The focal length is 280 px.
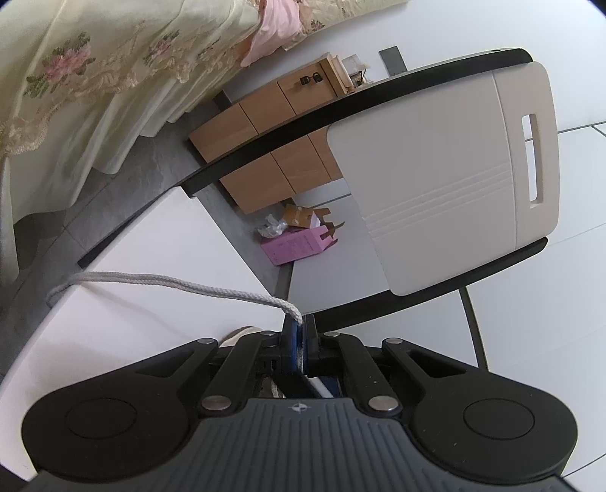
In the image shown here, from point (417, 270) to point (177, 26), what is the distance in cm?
46.1

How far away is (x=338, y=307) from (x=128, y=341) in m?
0.362

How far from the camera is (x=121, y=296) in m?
0.219

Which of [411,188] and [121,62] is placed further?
[411,188]

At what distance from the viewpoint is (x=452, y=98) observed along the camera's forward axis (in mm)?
260

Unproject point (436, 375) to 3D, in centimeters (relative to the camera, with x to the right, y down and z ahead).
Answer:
(4.3, 3.8, 7.5)

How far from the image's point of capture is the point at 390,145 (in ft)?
0.996

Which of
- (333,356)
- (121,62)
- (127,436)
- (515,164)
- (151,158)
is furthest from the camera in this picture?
(151,158)

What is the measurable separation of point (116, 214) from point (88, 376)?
604mm

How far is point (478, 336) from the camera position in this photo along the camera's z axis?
650 millimetres

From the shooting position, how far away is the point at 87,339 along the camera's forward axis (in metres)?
0.174

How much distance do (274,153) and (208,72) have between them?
0.445 m

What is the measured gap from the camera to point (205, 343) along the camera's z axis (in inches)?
3.60

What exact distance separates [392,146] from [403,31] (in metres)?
1.059

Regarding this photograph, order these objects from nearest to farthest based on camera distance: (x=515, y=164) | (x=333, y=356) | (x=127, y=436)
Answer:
(x=127, y=436)
(x=333, y=356)
(x=515, y=164)

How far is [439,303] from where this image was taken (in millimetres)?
790

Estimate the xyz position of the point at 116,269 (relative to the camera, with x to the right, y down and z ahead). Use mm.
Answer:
(-166, 15, 221)

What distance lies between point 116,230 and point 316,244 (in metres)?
0.863

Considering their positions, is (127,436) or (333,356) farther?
(333,356)

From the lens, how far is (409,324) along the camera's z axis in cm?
79.8

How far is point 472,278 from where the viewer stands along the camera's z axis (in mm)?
407

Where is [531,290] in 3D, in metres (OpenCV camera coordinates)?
(0.706, 0.111, 0.637)

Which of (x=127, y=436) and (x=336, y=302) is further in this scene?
(x=336, y=302)
